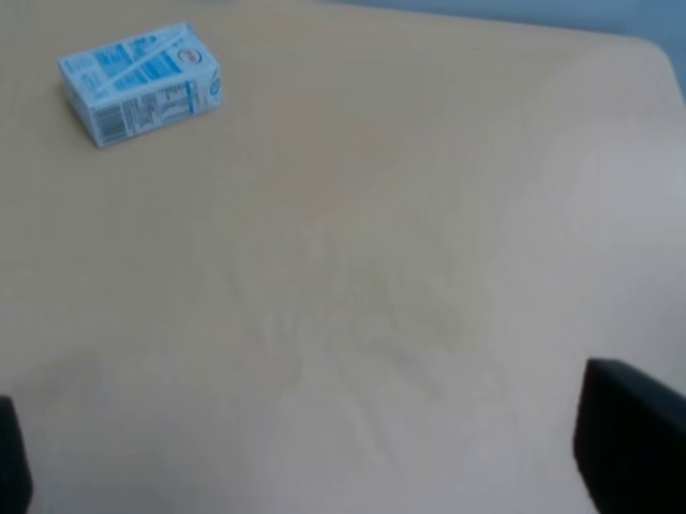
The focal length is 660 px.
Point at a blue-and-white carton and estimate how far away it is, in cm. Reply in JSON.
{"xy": [140, 85], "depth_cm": 47.9}
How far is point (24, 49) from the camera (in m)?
0.551
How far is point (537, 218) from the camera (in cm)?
49.6
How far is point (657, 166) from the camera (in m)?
0.541
